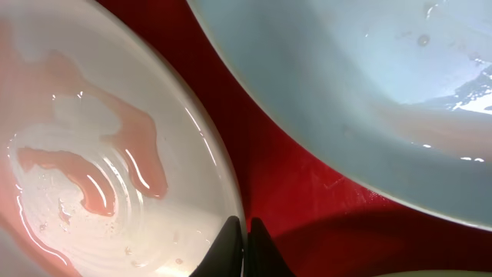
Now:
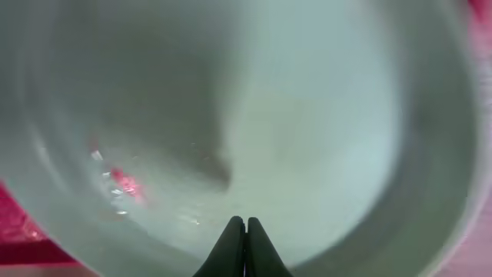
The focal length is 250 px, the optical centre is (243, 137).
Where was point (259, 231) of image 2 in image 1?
on the gripper
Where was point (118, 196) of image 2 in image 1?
out of view
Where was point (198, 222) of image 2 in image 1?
out of view
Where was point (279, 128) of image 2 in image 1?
out of view
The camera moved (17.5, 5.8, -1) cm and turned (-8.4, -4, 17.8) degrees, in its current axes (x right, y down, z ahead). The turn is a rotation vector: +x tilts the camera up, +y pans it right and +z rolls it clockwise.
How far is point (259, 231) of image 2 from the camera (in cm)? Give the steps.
Match in image 1: it moves with the camera, so can't triangulate
Depth ≈ 7.8 cm
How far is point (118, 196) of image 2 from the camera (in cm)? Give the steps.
Match in image 1: out of view, so can't triangulate
Depth ≈ 14.5 cm
